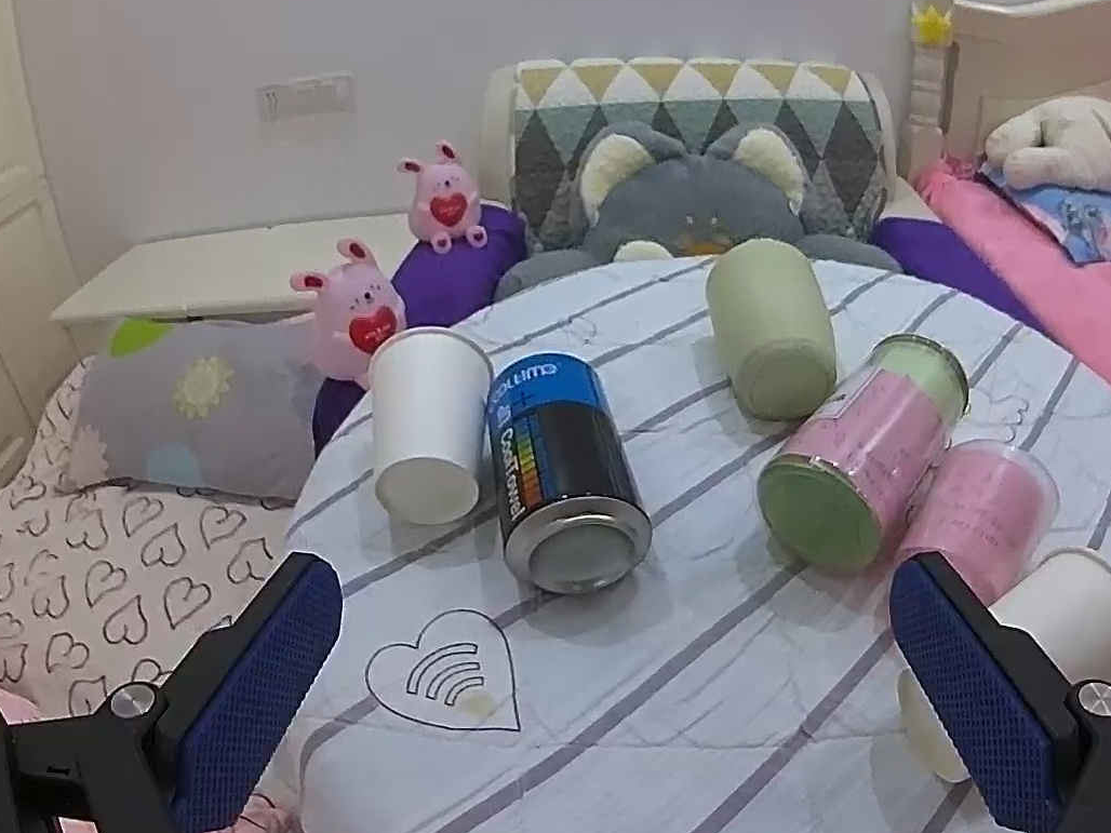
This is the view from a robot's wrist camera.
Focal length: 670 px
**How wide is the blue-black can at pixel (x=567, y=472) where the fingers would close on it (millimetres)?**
61 mm.

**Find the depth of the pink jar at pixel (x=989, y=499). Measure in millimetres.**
254 mm.

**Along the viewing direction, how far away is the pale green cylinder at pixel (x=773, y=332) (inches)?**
15 in.

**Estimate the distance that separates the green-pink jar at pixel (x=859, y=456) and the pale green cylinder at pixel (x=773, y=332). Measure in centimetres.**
12 cm.

